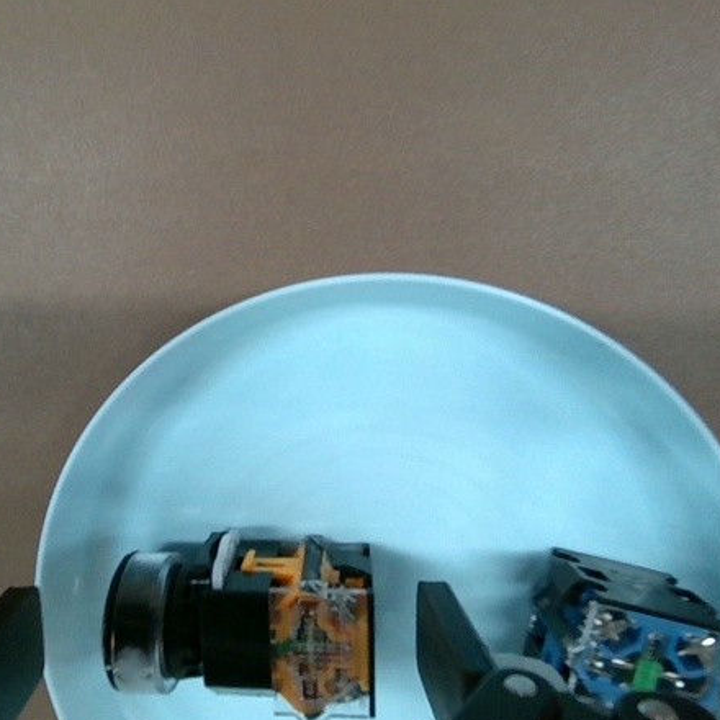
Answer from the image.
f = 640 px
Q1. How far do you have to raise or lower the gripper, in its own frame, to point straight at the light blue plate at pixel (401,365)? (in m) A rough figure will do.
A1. In the gripper's frame, the vertical correction needed to align with the light blue plate at pixel (401,365) is 0.06 metres up.

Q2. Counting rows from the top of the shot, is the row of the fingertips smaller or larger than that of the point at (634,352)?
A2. The row number is larger for the fingertips.

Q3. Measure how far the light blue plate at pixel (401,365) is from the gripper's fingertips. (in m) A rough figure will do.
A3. Around 0.07 metres to the light blue plate at pixel (401,365).

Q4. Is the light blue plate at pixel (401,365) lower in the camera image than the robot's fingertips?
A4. No.

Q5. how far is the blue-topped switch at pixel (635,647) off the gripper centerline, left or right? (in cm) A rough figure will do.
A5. Roughly 9 centimetres right.

